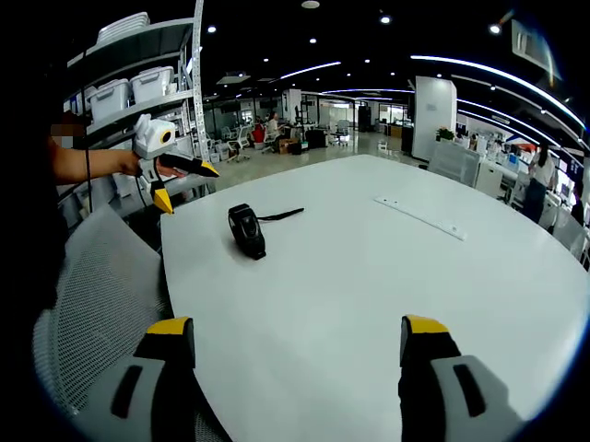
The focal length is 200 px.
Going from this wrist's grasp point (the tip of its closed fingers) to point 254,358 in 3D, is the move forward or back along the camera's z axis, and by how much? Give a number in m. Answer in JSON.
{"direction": "forward", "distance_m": 0.073}

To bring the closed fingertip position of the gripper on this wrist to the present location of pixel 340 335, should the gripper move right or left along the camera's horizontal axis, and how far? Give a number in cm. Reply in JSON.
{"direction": "right", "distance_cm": 5.0}

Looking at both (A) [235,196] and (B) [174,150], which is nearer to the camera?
(B) [174,150]

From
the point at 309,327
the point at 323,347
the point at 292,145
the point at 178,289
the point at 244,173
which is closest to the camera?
the point at 323,347

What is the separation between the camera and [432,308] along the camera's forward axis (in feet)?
0.755

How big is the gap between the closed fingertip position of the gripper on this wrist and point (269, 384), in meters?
0.131

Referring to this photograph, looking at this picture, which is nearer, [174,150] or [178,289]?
[178,289]

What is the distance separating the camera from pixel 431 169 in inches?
51.21

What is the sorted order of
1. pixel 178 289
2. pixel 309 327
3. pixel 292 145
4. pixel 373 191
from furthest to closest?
1. pixel 292 145
2. pixel 373 191
3. pixel 178 289
4. pixel 309 327

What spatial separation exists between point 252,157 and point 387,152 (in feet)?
11.711

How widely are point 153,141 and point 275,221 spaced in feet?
1.089

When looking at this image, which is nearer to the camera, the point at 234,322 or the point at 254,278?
the point at 234,322

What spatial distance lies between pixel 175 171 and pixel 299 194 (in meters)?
0.376

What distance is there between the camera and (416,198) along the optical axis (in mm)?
562

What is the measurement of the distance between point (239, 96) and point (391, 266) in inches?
255.32

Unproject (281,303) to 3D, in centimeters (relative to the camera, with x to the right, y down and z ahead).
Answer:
(-2.5, 11.2, 27.3)

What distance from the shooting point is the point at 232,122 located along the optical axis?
16.549 ft

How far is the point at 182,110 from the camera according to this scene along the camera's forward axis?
117.6 centimetres

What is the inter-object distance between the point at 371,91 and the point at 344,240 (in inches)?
260.87

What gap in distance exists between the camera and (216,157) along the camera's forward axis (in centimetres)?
428.2

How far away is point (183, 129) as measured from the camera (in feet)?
4.325

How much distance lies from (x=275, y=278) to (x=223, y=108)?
6.233 m

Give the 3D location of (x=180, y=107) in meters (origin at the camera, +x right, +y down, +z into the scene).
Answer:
(-0.943, -0.963, 1.117)

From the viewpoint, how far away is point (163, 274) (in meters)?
0.353

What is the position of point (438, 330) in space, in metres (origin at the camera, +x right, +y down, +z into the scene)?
(0.077, 0.056, 0.076)

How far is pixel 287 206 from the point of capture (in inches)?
21.28

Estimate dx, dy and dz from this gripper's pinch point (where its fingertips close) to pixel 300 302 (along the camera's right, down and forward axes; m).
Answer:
(-0.001, 0.049, 0.148)
